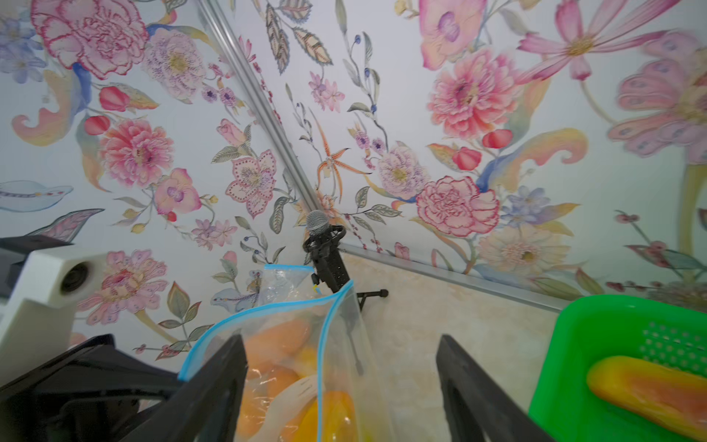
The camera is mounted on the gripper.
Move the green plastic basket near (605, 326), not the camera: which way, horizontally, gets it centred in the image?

left

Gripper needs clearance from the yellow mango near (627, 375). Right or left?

left

